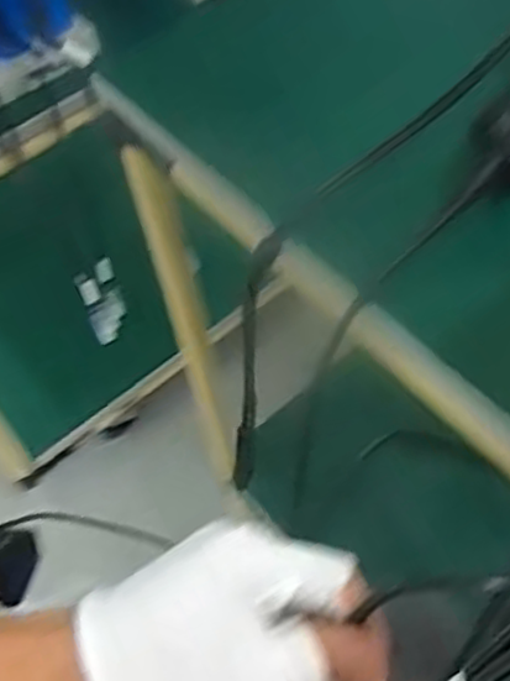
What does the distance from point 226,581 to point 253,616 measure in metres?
0.02

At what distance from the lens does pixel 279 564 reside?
1.124 feet

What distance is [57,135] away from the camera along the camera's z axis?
0.77m

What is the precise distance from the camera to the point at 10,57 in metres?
0.74

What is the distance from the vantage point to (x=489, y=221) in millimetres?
462

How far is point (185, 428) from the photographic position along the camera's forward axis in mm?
1247

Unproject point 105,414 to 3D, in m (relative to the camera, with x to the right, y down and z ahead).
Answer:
(-0.188, 0.090, 1.105)

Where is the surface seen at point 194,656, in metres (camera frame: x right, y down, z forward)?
(-0.022, 0.114, 0.329)

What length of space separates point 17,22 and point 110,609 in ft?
1.81

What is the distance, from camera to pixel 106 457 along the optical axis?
125.6 centimetres

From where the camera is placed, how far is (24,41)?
0.74 m

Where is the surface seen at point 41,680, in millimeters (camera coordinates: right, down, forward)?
(-77, 122, 330)

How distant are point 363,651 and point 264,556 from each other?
5.1 centimetres

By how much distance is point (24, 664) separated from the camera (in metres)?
0.34

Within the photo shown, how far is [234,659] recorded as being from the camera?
1.079ft
